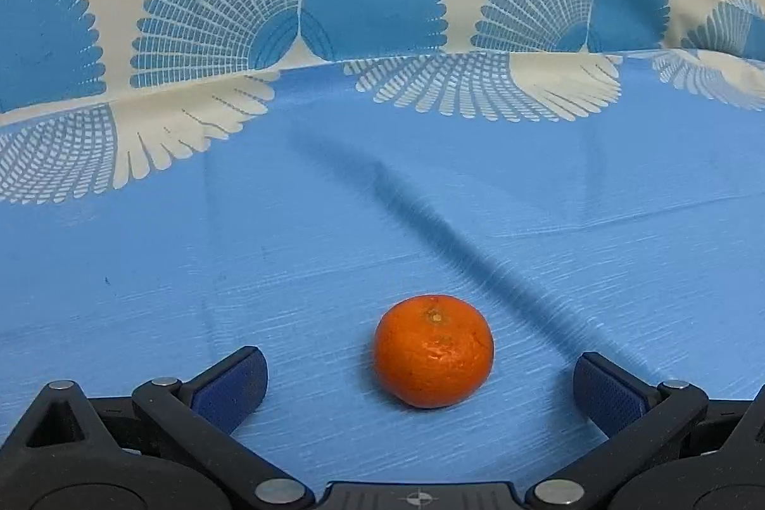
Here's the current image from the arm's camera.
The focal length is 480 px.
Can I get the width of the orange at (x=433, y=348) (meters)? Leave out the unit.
0.034
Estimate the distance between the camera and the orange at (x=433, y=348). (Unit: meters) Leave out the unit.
0.126
